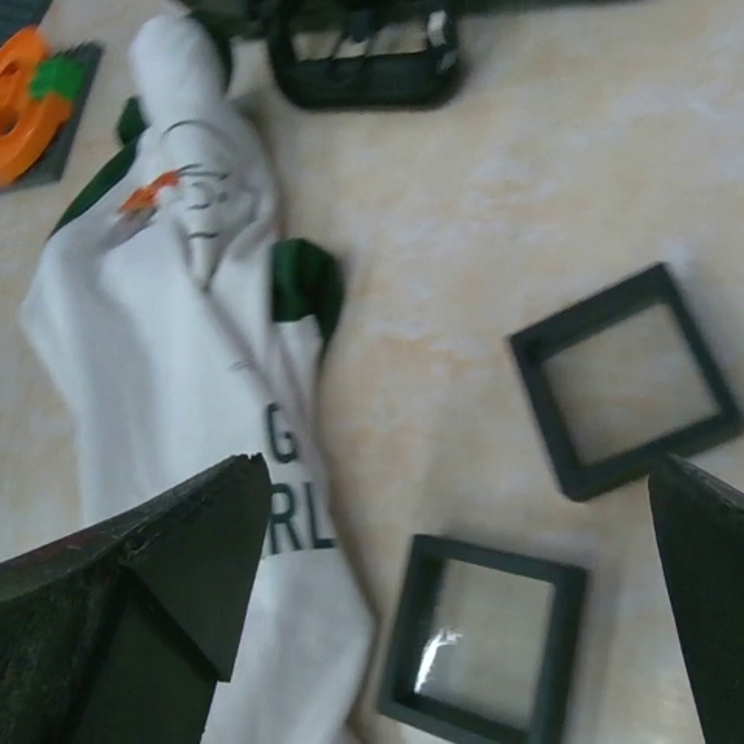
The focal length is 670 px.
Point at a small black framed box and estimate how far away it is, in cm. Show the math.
Position in the image: (487, 620)
Edge pixels: (393, 627), (572, 667)
Size in the image = √((572 − 393)² + (667 − 627)²) = 183 px
Physical size ≈ 7.1 cm
Depth = focal length × physical size / size in the image = 670 × 7.1 / 183 = 26.0 cm
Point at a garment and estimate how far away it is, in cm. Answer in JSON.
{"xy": [182, 309], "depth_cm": 33.6}
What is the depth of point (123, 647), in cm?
8.6
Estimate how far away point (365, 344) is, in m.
0.34
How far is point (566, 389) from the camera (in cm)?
27.7
